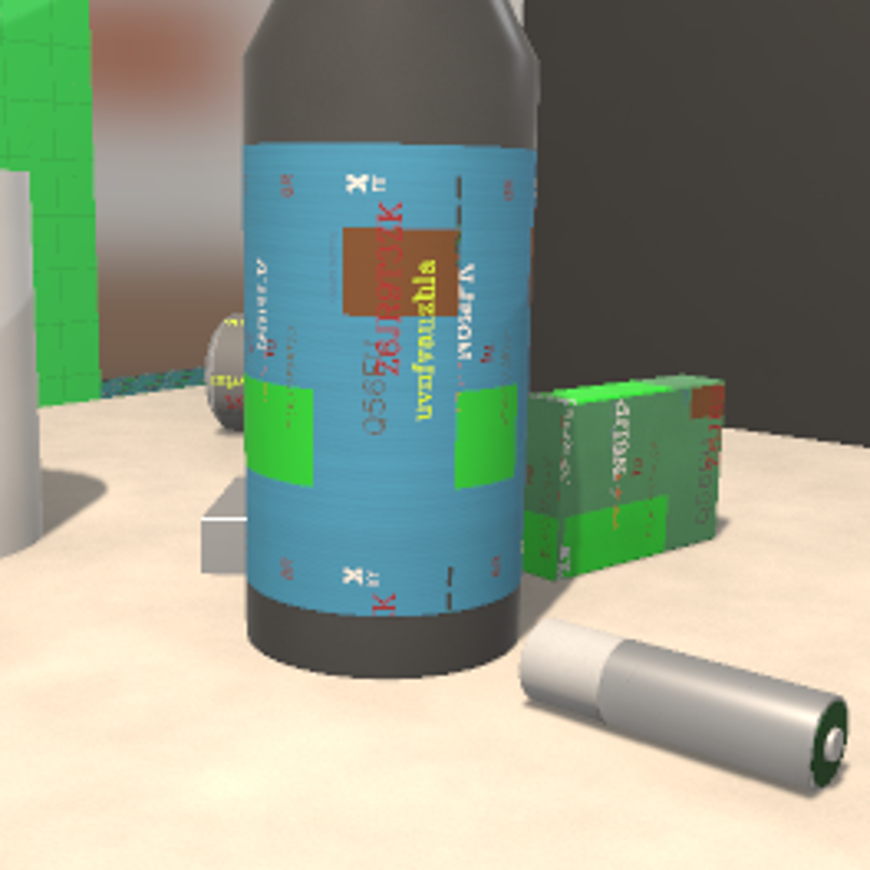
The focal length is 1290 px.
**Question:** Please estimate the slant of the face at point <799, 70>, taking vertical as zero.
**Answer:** 0 deg

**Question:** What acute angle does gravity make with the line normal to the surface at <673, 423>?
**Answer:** 90 deg

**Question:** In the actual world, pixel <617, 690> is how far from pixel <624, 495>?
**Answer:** 12.8 cm

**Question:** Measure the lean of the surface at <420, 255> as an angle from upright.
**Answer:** 0 deg

